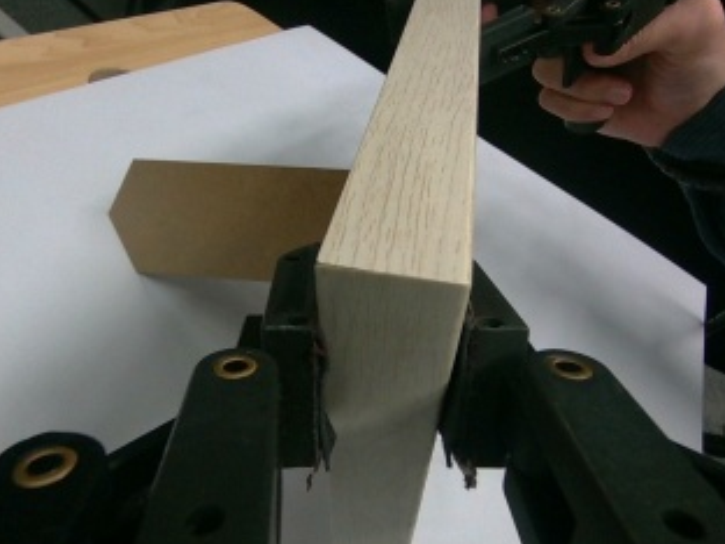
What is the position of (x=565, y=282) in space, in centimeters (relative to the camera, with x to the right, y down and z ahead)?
(16.7, 0.9, 43.0)

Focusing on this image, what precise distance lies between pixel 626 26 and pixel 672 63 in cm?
5.2

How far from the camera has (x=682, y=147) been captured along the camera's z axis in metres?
0.324

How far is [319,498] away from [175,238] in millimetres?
149

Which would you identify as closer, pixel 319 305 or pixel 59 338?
pixel 319 305

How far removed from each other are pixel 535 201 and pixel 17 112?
17.23 inches

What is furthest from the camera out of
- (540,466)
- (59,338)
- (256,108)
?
(256,108)

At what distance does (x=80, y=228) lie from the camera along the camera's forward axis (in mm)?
273

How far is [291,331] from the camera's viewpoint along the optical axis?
0.077 m

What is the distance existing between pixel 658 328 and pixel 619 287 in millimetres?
45

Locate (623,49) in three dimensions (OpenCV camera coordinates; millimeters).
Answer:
(131, -112, 262)

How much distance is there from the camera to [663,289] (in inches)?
18.94

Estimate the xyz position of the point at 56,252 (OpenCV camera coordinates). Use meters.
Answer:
(-0.164, -0.011, 0.258)

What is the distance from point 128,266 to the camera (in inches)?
10.65

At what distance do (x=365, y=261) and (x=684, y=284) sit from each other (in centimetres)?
52.7

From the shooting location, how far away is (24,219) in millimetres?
263

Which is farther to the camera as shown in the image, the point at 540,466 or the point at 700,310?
the point at 700,310

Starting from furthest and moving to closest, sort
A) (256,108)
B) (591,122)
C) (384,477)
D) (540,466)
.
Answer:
1. (256,108)
2. (591,122)
3. (384,477)
4. (540,466)

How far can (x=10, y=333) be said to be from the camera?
0.221m

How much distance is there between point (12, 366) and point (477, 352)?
0.726 feet

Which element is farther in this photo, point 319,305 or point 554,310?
point 554,310

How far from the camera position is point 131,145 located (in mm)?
334

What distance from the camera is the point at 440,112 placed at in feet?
0.364
